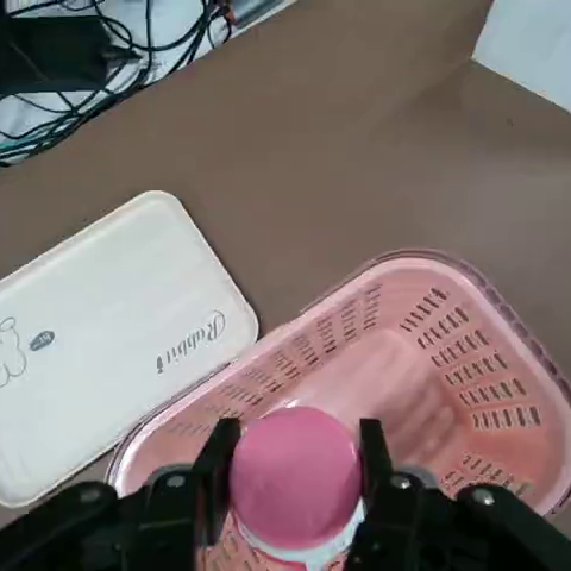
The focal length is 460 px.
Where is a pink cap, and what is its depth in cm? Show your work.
Pixel: (295, 466)
Endpoints: (295, 408), (295, 548)
Apparent span = 548 - 408 = 140 px
True span ≈ 3.8 cm
Depth = focal length · true span / apparent span = 460 · 3.8 / 140 = 12.5 cm
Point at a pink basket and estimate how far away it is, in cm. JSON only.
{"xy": [414, 345], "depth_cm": 46.9}
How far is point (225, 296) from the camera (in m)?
0.50
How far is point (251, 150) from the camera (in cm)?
54.3
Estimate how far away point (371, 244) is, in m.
0.51
